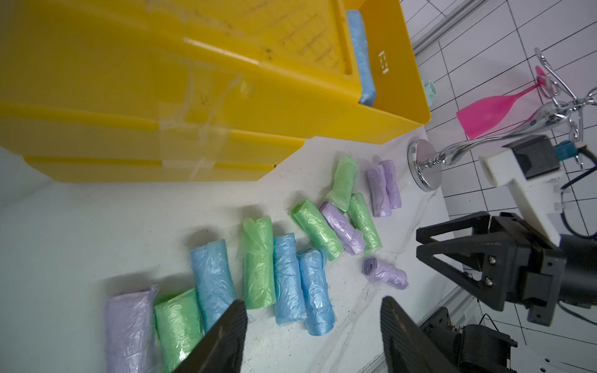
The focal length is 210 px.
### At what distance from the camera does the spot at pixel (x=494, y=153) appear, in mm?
Around 203 mm.

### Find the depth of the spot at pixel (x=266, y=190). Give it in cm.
Around 33 cm.

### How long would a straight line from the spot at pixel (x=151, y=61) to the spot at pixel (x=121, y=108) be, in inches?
Around 2 in.

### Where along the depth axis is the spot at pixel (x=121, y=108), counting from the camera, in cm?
Around 12 cm.

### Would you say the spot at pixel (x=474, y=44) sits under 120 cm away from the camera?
Yes.

